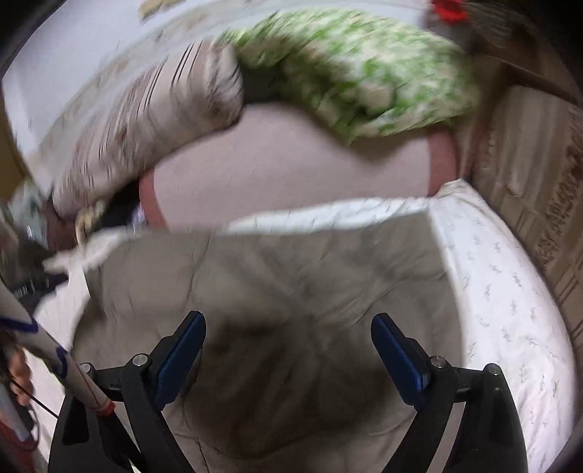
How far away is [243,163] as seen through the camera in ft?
1.365

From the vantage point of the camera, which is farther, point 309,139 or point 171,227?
point 171,227

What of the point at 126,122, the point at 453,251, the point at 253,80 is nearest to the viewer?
the point at 453,251

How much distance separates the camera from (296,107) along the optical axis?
16.11 inches

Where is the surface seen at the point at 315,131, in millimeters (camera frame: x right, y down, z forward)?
(52, -232, 387)

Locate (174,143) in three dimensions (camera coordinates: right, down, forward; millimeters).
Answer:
(-251, -238, 408)

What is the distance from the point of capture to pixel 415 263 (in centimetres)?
29.7

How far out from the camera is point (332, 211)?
425 millimetres

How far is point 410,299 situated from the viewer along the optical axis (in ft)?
0.807

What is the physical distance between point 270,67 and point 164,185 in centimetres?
36.6

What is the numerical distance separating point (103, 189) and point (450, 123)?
89.3cm

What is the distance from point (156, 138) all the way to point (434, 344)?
1.984ft

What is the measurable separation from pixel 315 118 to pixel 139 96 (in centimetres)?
42.4

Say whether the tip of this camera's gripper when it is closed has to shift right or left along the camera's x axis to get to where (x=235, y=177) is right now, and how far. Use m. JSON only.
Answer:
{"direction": "left", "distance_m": 0.107}

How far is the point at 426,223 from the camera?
35.2cm

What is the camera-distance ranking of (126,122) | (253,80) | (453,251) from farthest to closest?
(253,80) > (126,122) > (453,251)

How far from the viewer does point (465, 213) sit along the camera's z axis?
0.346 m

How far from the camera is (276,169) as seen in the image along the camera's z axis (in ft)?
1.350

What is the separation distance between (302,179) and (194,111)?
259 millimetres

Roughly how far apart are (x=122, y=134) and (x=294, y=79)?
1.316ft

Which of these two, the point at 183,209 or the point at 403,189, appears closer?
the point at 403,189

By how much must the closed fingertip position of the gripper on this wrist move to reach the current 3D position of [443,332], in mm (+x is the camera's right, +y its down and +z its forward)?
(194, 65, 89)

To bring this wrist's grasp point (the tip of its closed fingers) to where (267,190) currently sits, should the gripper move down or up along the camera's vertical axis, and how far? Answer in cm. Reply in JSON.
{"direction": "up", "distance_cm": 15.7}

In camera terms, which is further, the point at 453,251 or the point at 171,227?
the point at 171,227

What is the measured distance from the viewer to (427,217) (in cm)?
36.3

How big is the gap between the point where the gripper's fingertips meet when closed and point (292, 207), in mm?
338

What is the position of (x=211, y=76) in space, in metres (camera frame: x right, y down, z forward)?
(-0.144, -0.328, 0.308)
